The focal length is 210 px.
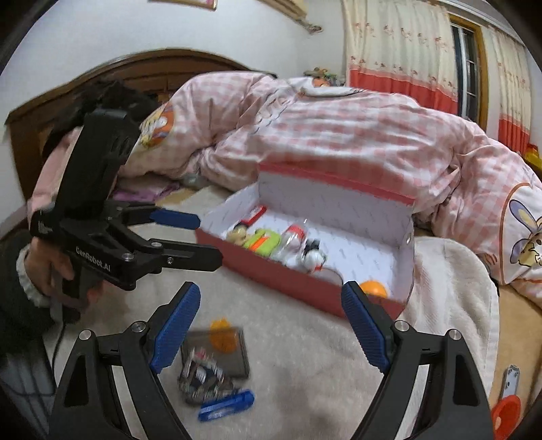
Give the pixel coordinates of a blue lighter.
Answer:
(225, 404)

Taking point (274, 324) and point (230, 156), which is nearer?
point (274, 324)

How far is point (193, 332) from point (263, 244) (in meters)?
0.153

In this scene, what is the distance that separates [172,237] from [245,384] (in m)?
0.265

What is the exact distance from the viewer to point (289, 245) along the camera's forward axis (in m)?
0.281

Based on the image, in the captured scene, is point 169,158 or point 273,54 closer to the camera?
point 169,158

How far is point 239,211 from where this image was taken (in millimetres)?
364

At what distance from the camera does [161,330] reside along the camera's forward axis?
0.068 meters

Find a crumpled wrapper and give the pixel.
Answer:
(203, 379)

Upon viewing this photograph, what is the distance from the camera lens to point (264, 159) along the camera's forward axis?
0.373 m

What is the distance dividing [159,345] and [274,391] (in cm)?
12.9

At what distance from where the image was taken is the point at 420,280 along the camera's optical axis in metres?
0.230

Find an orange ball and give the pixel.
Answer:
[372, 289]

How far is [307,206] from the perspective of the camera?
358 mm

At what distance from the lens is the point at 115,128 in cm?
10.0

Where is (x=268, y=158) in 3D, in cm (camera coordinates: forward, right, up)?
(36.7, -0.6, 12.5)

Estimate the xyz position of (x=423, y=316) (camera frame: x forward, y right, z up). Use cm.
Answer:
(18.1, 18.0, -10.7)

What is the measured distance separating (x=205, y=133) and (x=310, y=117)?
304 mm

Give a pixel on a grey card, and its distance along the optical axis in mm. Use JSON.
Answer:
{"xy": [220, 352], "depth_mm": 158}

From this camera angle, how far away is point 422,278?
230 mm

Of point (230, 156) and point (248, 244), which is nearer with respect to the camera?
point (248, 244)
